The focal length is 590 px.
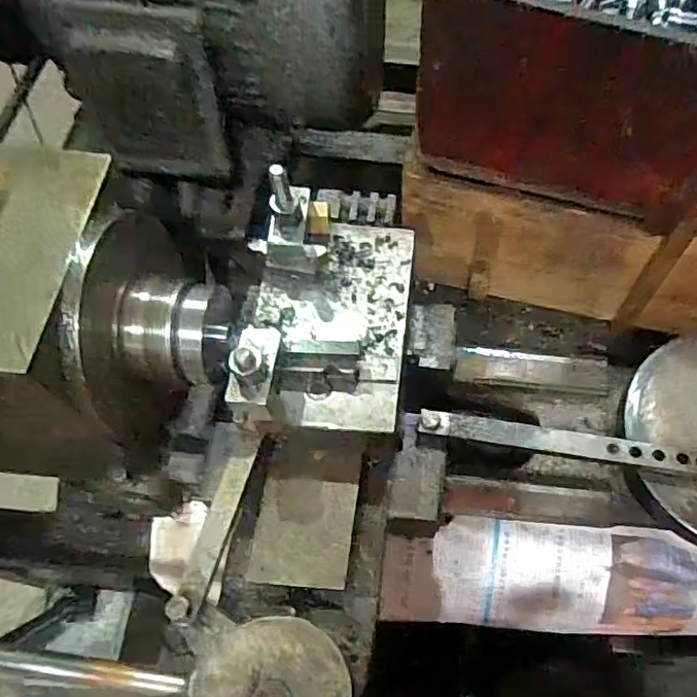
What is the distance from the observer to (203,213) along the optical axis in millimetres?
656

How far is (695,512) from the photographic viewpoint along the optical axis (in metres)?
0.409

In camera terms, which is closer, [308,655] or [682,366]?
[308,655]

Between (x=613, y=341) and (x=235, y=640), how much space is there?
506mm

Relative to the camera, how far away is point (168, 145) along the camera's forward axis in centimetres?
59.5

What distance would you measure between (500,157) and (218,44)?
0.266 metres

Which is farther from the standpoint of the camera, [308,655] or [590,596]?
[590,596]

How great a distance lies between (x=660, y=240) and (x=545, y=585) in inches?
13.22

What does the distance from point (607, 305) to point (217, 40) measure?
0.449 meters

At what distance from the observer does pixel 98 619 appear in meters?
0.615

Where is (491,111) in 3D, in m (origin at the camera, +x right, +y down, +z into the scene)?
(0.122, -0.190, 0.502)

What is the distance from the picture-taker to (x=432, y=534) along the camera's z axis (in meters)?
0.514

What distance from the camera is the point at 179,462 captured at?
490 mm

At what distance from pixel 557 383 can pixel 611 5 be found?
1.100 feet

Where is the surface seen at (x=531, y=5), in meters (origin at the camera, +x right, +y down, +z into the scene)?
(0.130, -0.231, 0.426)

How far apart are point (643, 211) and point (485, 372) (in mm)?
201

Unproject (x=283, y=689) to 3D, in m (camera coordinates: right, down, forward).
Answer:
(-0.039, 0.213, 0.352)

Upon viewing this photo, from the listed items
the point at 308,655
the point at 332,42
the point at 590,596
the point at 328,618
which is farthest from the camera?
the point at 332,42

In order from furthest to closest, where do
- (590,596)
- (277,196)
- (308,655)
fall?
(590,596) > (277,196) > (308,655)

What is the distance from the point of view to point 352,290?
0.466m

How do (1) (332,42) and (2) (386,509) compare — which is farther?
(1) (332,42)

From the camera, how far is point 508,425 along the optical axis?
44.5cm

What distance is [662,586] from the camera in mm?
477
